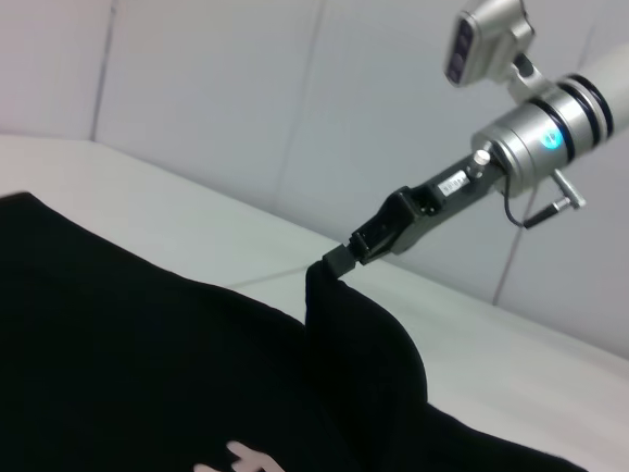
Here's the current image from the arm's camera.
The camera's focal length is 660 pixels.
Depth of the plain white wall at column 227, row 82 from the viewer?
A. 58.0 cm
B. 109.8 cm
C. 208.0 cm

B

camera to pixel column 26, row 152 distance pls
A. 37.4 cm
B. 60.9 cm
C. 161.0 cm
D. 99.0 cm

D

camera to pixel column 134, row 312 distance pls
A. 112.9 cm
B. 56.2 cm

B

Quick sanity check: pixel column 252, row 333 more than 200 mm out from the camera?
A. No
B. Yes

B

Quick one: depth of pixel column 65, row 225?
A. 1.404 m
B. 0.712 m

B

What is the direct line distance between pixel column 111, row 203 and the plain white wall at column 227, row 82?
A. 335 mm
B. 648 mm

A

